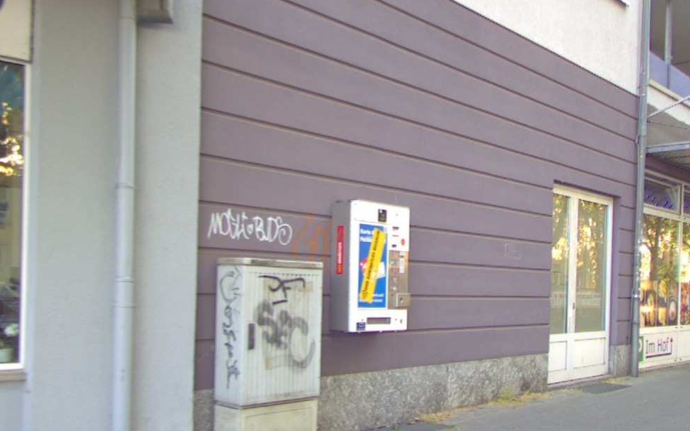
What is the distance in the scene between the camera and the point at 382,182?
621 cm

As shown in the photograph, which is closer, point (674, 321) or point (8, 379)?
point (8, 379)

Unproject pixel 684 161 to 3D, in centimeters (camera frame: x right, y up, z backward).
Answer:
(543, 80, -1153)

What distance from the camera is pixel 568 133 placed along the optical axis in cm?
880

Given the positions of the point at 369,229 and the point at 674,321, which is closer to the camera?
the point at 369,229

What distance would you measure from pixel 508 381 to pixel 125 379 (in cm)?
473

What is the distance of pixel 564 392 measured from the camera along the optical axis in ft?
26.2

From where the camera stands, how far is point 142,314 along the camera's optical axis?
174 inches

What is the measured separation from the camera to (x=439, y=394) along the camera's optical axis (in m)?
6.67

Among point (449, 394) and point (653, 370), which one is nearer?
point (449, 394)

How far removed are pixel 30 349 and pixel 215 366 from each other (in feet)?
4.08

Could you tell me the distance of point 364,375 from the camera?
597 cm

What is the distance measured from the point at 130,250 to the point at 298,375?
1.51 metres

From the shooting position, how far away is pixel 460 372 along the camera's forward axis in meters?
6.98

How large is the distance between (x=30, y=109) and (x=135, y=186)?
76 centimetres

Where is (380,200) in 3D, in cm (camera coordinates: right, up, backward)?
(28, 11, -578)

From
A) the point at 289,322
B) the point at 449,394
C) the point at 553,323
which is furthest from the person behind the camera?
the point at 553,323

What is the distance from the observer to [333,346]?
570cm

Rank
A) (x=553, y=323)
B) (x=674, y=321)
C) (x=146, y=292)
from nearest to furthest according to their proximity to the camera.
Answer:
(x=146, y=292), (x=553, y=323), (x=674, y=321)

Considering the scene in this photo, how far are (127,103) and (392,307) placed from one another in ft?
8.77

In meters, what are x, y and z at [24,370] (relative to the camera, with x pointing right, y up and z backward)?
(-1.94, -0.90, -4.08)

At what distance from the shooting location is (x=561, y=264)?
884 centimetres

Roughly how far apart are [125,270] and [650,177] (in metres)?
10.1
